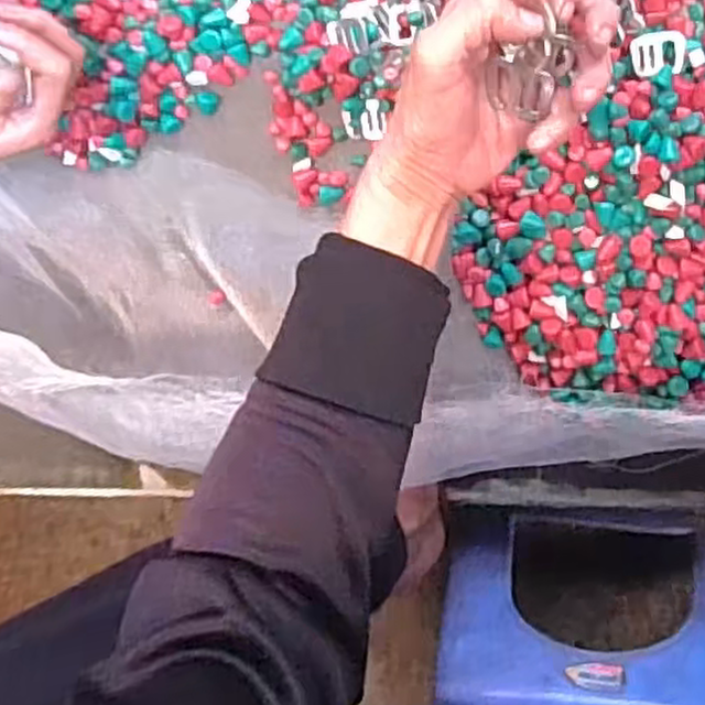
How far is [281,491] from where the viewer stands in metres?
0.354

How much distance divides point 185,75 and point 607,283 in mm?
317

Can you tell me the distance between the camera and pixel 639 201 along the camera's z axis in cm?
45.9

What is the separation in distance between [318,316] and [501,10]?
0.524 feet

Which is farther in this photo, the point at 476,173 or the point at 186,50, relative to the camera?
the point at 186,50

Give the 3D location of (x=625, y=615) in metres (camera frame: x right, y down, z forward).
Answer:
(0.254, 0.234, 0.746)

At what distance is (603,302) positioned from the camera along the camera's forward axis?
1.624 feet

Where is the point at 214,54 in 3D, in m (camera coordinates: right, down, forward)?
(-0.091, -0.202, 0.535)

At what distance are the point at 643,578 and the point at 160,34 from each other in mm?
614

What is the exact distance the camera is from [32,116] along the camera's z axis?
46.5 centimetres

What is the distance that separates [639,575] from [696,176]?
17.40 inches

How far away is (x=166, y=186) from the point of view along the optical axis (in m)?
0.585

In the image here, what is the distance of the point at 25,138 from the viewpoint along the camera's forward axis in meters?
0.476

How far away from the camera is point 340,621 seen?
0.357m

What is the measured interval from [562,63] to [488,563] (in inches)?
17.72

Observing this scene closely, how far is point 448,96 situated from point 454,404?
22.3 cm

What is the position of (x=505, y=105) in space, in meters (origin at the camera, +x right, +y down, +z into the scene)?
(0.069, -0.113, 0.341)

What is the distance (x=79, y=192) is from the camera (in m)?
0.605

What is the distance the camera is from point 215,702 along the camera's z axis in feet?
0.997
